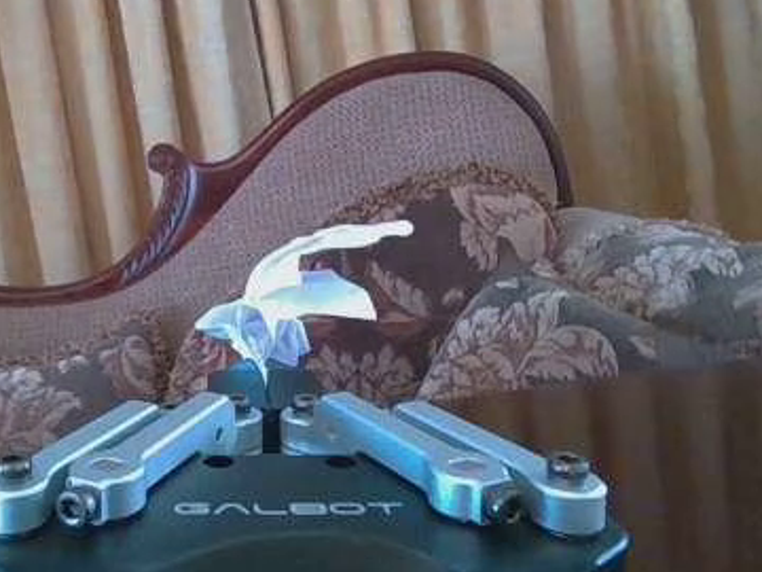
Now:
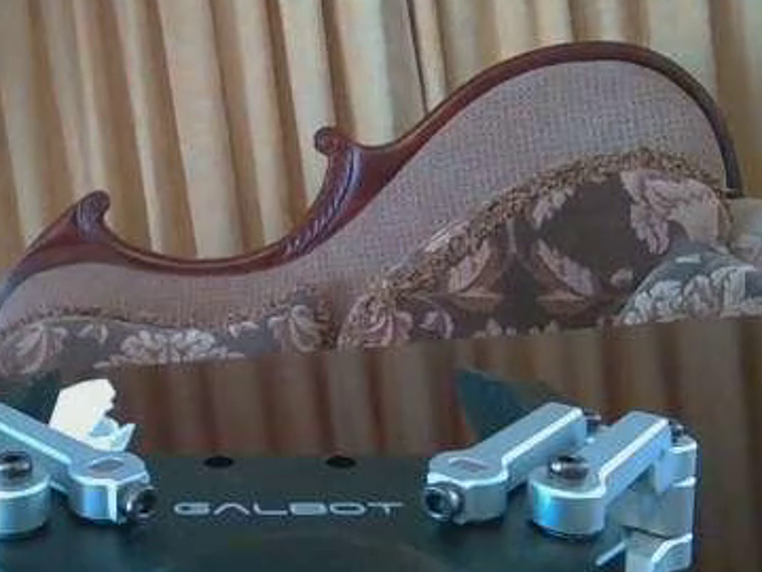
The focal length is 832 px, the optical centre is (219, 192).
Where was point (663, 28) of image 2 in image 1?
[499, 36]
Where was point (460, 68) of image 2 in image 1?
[306, 78]
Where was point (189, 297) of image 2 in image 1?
[20, 330]
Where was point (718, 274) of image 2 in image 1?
[534, 300]
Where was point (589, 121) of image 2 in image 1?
[423, 134]
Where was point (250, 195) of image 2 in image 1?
[97, 213]
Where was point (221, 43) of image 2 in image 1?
[59, 53]
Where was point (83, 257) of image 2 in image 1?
out of view
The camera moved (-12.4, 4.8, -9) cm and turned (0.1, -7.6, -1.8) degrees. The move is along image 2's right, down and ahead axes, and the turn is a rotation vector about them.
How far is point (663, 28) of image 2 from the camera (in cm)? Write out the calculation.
Same point in image 1: (499, 36)
Lens distortion: small
Corrected for the turn = (499, 36) rotated by (-0.1, 7.6, 1.8) degrees = (633, 40)
Parallax in x = 633 − 663 = -30 px
Pixels from centre = 633 − 219 = 414 px
Depth = (focal length × move right − pixels from centre × move ahead) ÷ parallax = (832 × (-12.4) − 414 × (-9)) ÷ (-30) = (-10316.8 − (-3726)) ÷ (-30) = -6590.8 ÷ (-30) = 219.7 cm
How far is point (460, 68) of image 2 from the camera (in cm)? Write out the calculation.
Same point in image 1: (306, 78)
Lens distortion: small
Corrected for the turn = (306, 78) rotated by (-0.1, 7.6, 1.8) degrees = (423, 81)
Parallax in x = 423 − 460 = -37 px
Pixels from centre = 423 − 219 = 204 px
Depth = (focal length × move right − pixels from centre × move ahead) ÷ parallax = (832 × (-12.4) − 204 × (-9)) ÷ (-37) = (-10316.8 − (-1836)) ÷ (-37) = -8480.8 ÷ (-37) = 229.2 cm
